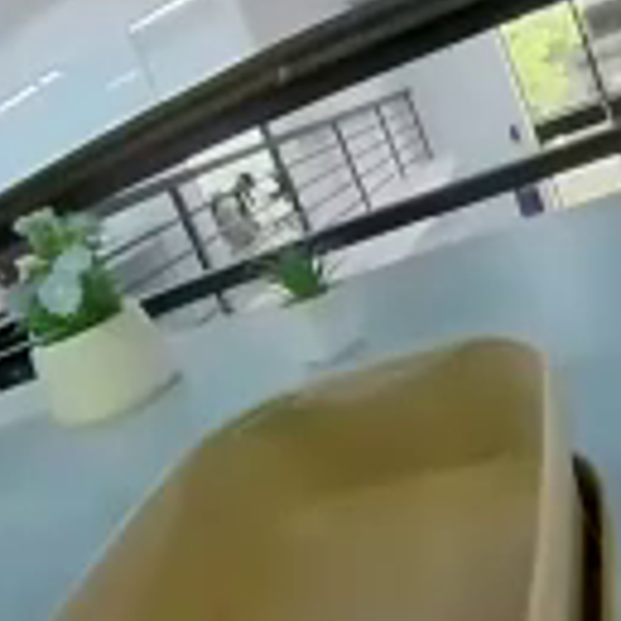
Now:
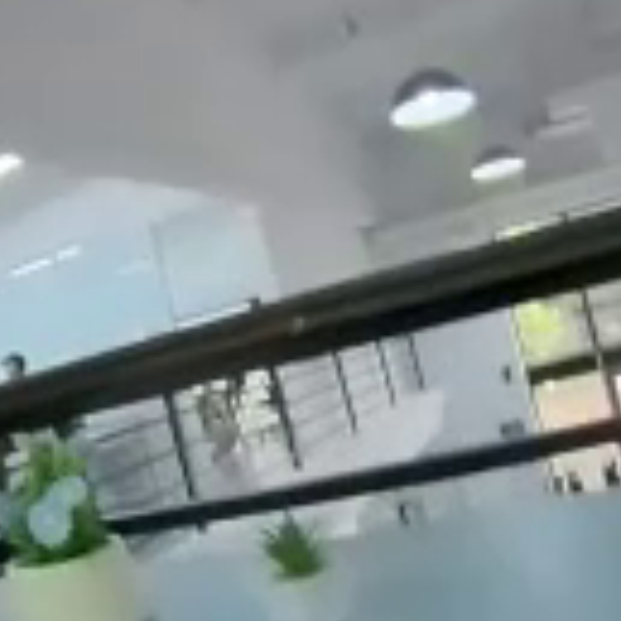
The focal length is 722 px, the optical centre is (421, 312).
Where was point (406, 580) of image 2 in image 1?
[415, 300]
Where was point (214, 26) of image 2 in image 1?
out of view
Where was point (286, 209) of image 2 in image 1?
out of view
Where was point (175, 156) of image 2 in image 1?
out of view
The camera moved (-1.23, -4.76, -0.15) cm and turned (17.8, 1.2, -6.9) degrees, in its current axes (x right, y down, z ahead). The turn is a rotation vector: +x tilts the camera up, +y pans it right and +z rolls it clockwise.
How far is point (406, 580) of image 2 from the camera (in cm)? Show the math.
Same point in image 1: (415, 300)
Lens distortion: too large to triangulate
Depth ≈ 56.6 cm
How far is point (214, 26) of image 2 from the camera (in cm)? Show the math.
Same point in image 1: out of view, so can't triangulate
Depth ≈ 495.5 cm
